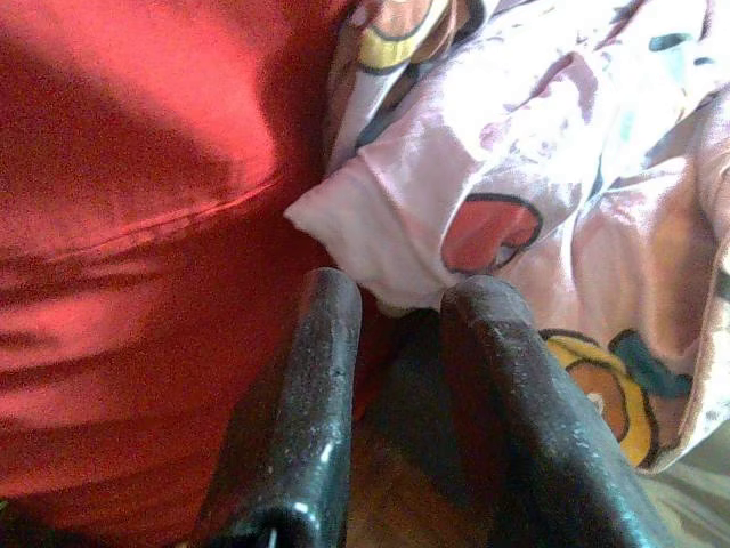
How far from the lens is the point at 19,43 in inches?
4.07

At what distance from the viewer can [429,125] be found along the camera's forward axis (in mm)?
220

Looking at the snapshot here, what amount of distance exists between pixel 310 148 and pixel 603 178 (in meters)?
0.160

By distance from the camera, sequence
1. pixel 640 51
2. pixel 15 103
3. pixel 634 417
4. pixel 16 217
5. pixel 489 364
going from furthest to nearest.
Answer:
1. pixel 640 51
2. pixel 634 417
3. pixel 16 217
4. pixel 15 103
5. pixel 489 364

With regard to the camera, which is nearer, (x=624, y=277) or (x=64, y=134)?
(x=64, y=134)

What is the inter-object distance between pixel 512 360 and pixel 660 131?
26.4cm

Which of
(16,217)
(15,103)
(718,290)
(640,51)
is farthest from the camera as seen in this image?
(640,51)

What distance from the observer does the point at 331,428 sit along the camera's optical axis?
0.188 ft

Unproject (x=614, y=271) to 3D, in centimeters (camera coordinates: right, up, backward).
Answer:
(12.9, 0.2, -23.7)

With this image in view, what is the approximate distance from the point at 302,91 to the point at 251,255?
0.304ft

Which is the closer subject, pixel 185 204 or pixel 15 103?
pixel 15 103

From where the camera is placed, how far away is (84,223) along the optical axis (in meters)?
0.165

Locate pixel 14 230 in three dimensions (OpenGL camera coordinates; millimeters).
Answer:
(-115, 14, -148)

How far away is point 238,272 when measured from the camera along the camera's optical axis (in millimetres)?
261

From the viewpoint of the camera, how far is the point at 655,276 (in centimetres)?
22.4

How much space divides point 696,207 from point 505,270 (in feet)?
0.362

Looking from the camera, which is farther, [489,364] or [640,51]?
[640,51]

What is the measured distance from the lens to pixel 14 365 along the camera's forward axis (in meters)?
0.206

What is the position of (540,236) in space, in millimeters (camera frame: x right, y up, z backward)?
(97, 21, -255)

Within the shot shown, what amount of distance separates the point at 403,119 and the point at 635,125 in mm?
140

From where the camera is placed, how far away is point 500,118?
0.231 meters

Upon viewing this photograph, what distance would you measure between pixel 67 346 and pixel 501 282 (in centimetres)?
21.4

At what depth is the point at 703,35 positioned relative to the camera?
31.6 cm
